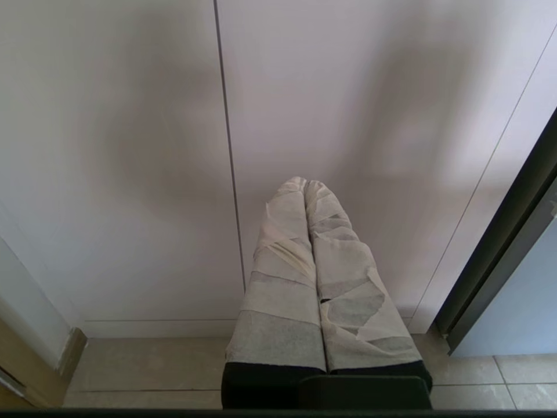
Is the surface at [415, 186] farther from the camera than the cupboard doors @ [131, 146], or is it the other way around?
The surface at [415, 186] is further.
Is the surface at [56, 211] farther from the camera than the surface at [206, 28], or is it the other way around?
The surface at [56, 211] is further.
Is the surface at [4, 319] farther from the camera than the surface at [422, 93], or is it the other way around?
The surface at [4, 319] is further.
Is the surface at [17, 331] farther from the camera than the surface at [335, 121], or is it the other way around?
The surface at [17, 331] is further.
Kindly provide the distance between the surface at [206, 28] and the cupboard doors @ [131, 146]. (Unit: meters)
It's about 0.229 m.
